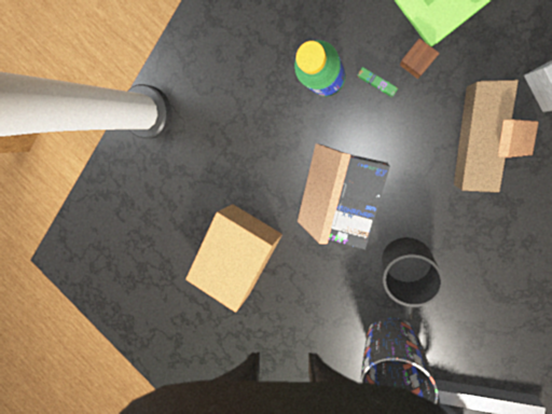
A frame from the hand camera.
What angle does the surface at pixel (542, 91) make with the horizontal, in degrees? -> 90
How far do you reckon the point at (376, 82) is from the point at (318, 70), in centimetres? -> 12.7
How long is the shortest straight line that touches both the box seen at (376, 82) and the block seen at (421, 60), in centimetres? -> 2.6
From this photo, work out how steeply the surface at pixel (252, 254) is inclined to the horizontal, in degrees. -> 0
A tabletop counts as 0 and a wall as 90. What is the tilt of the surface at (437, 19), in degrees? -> 0
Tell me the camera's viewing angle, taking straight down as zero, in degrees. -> 21
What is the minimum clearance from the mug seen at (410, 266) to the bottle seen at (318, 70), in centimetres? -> 23.9
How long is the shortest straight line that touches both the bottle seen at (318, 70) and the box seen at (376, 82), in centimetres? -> 1.7
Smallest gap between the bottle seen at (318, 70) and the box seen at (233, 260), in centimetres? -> 22.4
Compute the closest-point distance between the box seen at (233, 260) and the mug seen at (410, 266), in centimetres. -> 16.4
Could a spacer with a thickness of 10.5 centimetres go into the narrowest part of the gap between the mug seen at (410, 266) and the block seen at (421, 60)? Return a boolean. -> true
